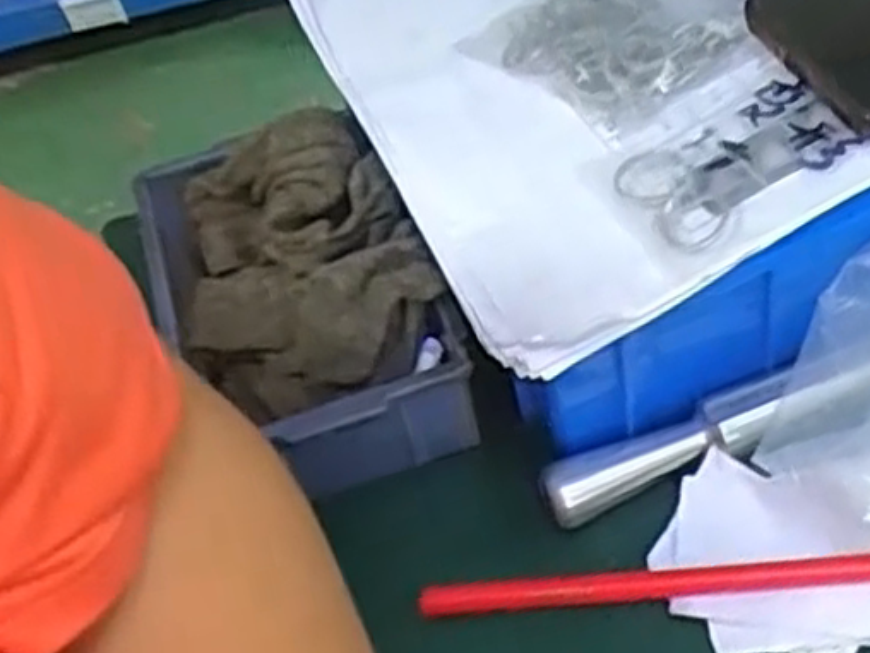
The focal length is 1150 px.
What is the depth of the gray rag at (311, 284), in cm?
41.6
